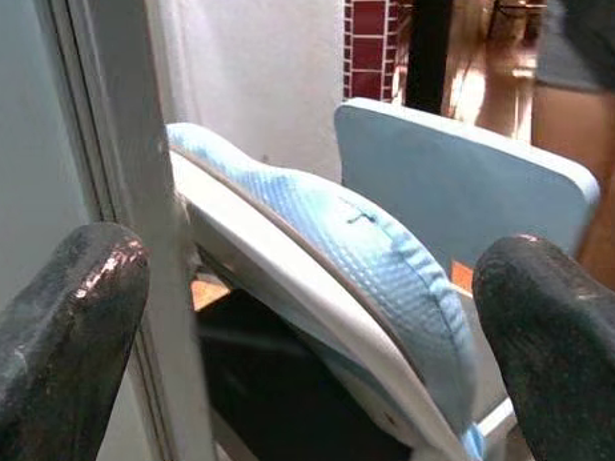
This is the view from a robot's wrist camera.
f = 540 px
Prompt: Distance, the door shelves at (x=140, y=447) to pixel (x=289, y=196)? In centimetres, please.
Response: The camera can't see the door shelves from here.

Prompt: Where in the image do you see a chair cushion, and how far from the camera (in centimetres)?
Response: (x=357, y=260), 35.7 cm

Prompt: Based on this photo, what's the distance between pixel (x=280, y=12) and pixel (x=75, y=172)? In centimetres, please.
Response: That's roughly 71.5 cm.

